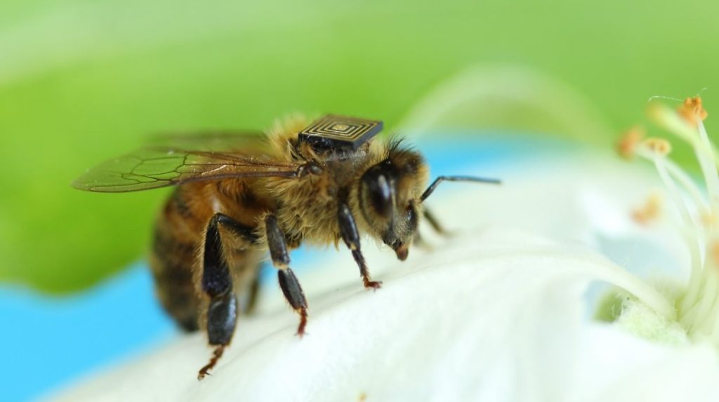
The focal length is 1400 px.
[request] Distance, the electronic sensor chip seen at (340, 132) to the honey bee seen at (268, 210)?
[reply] about 0.4 cm
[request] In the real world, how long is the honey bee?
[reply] about 1.4 cm
